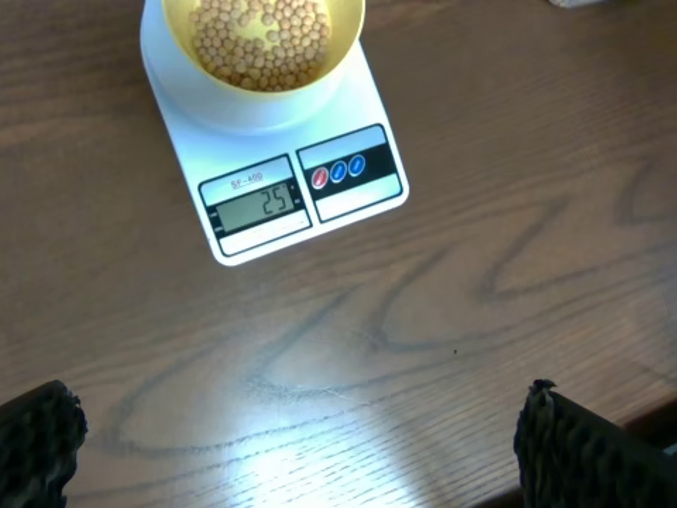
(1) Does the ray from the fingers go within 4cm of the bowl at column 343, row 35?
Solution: nope
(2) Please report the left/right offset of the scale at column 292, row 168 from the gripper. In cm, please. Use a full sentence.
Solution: Lining my fingers up with the scale at column 292, row 168 takes a sideways move of 0.8cm to the left.
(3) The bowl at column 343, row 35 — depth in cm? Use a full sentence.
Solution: Relative to the camera, the bowl at column 343, row 35 sits at a depth of 29.3cm.
